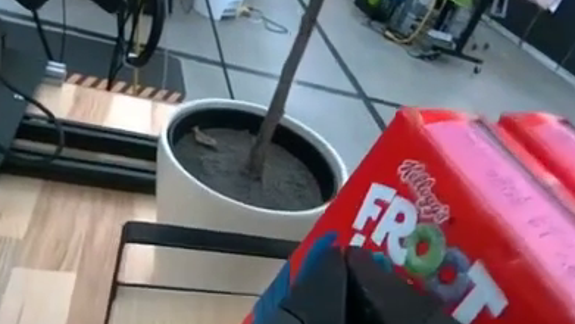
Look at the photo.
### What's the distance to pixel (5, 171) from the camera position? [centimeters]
Maybe 41.7 centimeters.

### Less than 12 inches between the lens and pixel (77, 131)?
nope

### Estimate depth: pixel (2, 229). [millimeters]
Looks like 374 millimeters.

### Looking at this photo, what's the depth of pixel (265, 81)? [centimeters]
The camera is 285.3 centimeters from pixel (265, 81).

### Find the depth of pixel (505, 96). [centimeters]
About 426.0 centimeters.

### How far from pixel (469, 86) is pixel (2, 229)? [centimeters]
They're about 424.6 centimeters apart.

